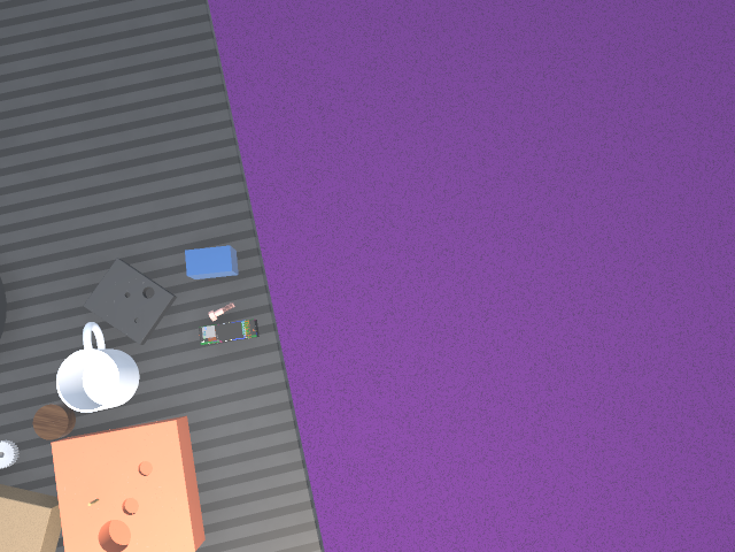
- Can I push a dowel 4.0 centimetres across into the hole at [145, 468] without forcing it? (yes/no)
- no
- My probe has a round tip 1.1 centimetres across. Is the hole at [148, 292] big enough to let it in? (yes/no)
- yes
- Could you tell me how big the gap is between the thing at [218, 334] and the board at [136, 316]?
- 5.4 centimetres
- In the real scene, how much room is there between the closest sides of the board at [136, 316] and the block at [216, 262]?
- 3.5 centimetres
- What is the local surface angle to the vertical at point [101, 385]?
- 90 deg
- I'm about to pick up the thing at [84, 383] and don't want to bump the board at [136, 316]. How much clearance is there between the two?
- 1.2 centimetres
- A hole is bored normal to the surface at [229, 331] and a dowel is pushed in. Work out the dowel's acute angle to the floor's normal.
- 0 deg
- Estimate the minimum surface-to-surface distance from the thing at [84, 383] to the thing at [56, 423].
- 2.6 centimetres
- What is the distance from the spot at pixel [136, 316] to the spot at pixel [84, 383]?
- 11.6 centimetres
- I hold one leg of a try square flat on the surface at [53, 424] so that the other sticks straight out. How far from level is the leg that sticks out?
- 90 deg
